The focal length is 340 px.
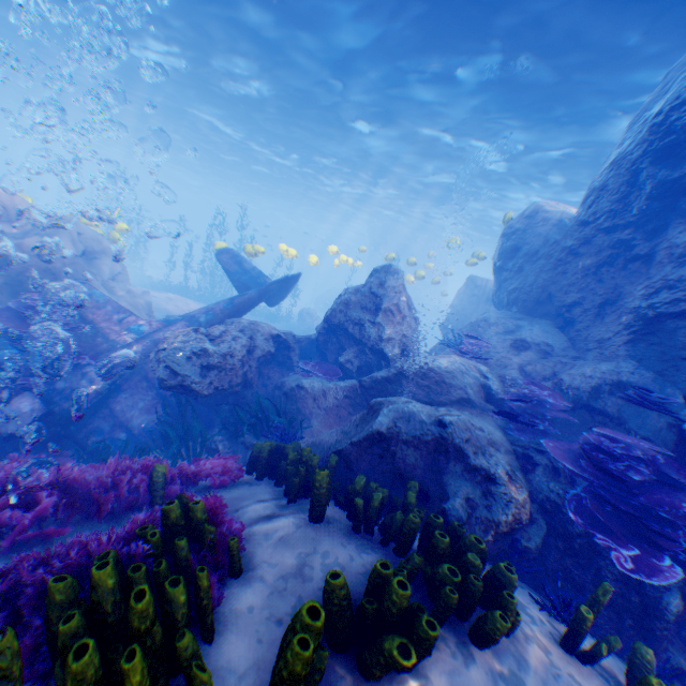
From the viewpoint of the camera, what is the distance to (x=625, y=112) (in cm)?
1223

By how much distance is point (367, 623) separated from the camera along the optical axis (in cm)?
256

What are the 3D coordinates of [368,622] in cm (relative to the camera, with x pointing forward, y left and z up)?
(256, -19, -208)

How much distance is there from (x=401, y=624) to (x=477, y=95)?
663 inches

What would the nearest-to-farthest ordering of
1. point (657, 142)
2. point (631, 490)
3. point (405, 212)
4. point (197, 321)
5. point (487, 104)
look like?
1. point (631, 490)
2. point (657, 142)
3. point (197, 321)
4. point (487, 104)
5. point (405, 212)

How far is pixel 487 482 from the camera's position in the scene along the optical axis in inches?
178

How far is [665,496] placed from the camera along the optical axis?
4121 mm

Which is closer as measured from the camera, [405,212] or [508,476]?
[508,476]

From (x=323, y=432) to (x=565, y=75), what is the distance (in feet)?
45.7

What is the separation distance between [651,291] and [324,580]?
772cm

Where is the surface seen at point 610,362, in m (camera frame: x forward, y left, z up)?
(6.87, -5.35, -0.40)

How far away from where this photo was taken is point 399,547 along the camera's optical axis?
350 cm

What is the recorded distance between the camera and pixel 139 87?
69.9 ft

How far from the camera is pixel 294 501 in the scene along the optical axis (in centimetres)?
430

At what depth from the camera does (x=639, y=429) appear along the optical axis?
578 cm

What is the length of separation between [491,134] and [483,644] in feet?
61.8

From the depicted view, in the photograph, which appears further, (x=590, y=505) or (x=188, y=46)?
(x=188, y=46)

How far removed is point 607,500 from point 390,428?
9.69 feet

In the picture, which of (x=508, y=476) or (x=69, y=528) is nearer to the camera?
(x=69, y=528)

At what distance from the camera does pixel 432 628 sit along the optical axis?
2455 millimetres

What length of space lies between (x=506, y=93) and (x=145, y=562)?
1697 cm

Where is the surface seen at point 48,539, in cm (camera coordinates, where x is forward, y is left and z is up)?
(372, 320, -214)

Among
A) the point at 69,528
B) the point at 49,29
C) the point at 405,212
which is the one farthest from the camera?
the point at 405,212
